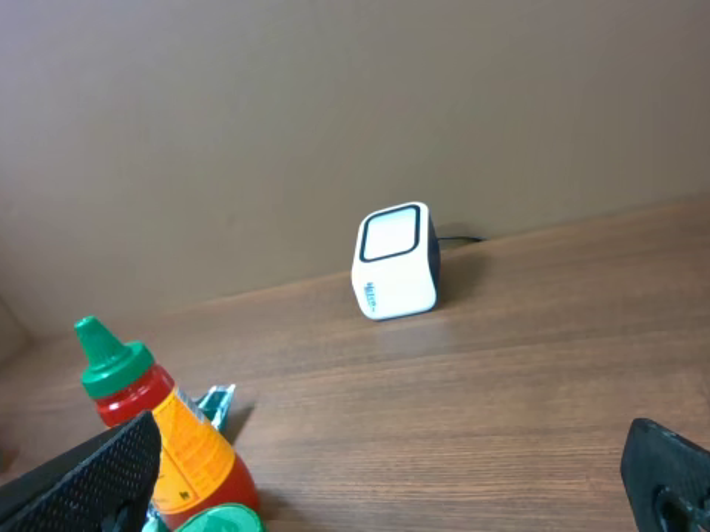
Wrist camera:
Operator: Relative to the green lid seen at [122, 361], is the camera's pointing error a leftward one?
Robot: no
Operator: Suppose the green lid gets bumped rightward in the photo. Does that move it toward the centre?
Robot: yes
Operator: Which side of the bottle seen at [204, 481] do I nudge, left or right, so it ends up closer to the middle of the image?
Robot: left
